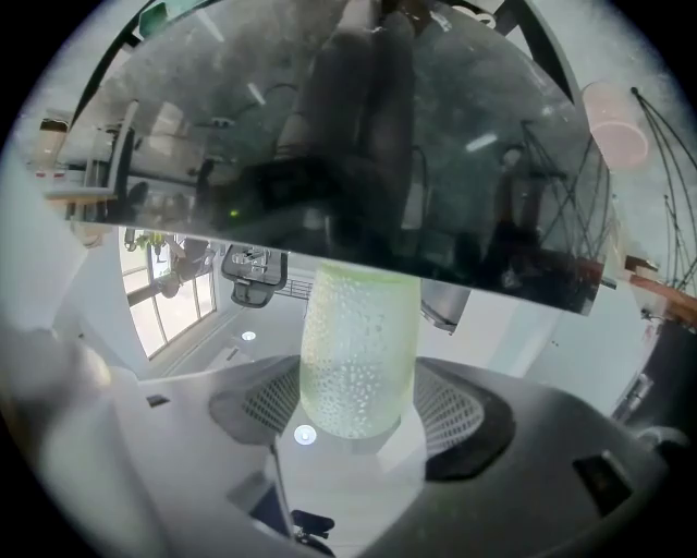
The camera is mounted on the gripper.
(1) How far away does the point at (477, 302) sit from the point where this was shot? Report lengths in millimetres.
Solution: It's about 571 mm away.
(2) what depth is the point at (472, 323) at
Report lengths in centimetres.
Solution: Its depth is about 57.6 cm.
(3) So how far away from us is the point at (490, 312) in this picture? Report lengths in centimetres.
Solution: It's roughly 49.3 cm from the lens.
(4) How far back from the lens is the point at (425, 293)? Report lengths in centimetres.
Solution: I'd estimate 123.5 cm.
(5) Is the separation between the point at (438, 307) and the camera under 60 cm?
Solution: No
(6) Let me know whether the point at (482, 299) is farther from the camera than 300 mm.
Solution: Yes
